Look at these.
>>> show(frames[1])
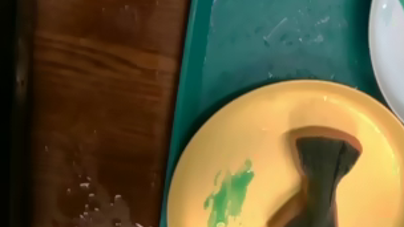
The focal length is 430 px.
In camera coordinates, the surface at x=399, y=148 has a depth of 29.7 cm.
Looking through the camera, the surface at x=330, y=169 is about 28.0 cm away.
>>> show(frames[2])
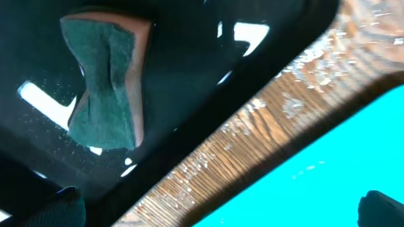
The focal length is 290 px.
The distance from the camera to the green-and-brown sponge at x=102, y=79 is 18.6 cm.
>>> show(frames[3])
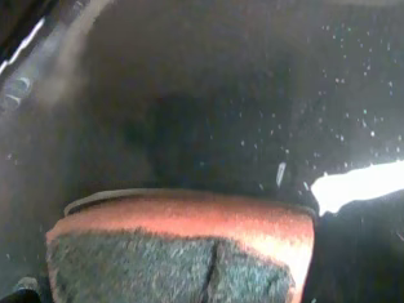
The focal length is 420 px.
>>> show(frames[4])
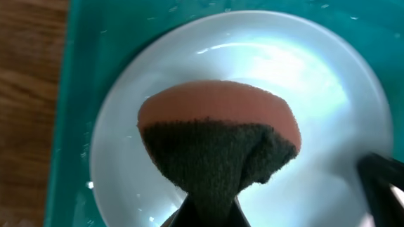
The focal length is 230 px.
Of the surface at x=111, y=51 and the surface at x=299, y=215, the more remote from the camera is the surface at x=299, y=215.
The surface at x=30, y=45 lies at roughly 14.2 cm from the camera.
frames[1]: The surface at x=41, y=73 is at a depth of 30.3 cm.
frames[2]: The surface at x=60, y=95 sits 22.1 cm from the camera.
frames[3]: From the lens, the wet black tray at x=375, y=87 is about 9.5 cm away.
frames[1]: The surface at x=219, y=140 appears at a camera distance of 30.4 cm.
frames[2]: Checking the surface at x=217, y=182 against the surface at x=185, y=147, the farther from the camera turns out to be the surface at x=217, y=182.
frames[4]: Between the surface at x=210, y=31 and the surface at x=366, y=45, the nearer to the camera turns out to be the surface at x=210, y=31.
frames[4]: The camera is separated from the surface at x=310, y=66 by 15.6 cm.
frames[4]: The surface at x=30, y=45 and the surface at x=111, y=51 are 4.7 cm apart.
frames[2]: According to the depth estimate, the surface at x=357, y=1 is 20.1 cm from the camera.
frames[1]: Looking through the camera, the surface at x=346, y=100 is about 29.6 cm away.
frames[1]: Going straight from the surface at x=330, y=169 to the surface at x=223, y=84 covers 9.3 cm.
